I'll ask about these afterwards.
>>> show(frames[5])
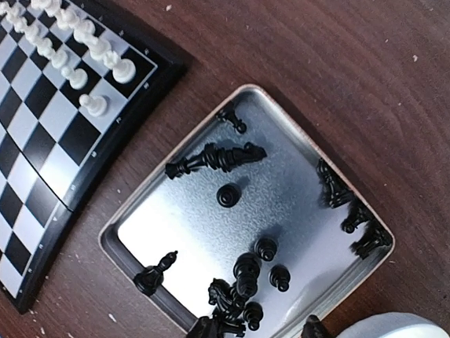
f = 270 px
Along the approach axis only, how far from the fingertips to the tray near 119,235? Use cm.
9.4
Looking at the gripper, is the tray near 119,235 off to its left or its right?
left
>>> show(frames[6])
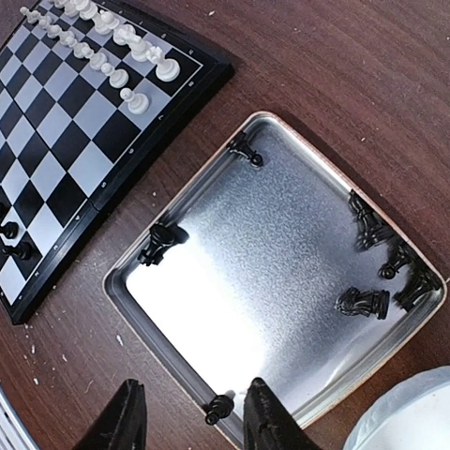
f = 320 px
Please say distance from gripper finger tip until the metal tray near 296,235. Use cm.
12.7
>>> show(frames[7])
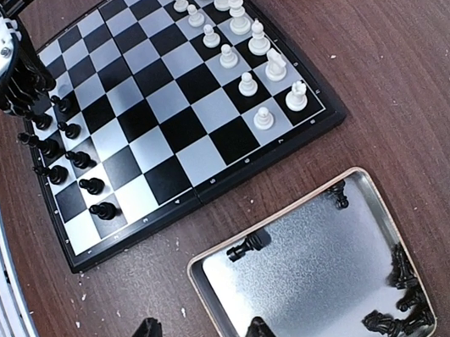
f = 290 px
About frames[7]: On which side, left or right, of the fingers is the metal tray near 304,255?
right
